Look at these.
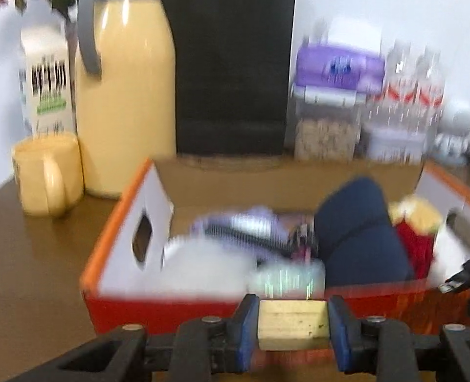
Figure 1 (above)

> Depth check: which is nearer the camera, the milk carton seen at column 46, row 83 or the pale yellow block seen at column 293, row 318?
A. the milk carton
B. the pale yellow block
B
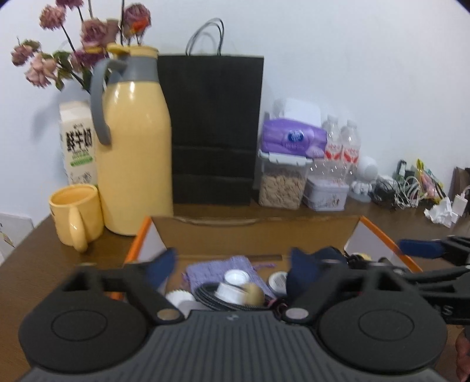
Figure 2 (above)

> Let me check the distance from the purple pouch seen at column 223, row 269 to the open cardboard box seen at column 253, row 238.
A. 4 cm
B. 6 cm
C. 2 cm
B
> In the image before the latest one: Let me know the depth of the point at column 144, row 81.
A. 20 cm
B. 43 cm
B
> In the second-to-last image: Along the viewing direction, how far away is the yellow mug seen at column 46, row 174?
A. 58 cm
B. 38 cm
B
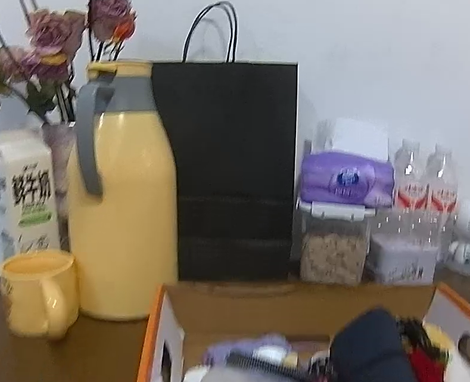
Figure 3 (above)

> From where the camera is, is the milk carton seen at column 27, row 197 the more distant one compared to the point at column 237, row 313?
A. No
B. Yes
B
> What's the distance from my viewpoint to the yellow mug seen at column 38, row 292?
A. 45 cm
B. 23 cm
A
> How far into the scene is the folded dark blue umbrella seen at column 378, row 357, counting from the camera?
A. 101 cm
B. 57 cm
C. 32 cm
C
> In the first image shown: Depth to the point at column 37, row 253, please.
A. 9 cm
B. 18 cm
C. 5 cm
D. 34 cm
D
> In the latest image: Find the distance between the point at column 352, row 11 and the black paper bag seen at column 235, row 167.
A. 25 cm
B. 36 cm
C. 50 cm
B
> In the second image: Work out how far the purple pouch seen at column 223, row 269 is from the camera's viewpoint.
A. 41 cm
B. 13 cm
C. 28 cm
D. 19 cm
C
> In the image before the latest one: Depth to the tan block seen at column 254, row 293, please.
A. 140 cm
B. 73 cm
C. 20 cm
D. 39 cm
C
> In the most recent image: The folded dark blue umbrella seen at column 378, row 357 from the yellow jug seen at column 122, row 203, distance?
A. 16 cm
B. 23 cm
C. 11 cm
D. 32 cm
D
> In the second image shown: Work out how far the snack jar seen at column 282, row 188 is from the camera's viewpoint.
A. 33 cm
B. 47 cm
B
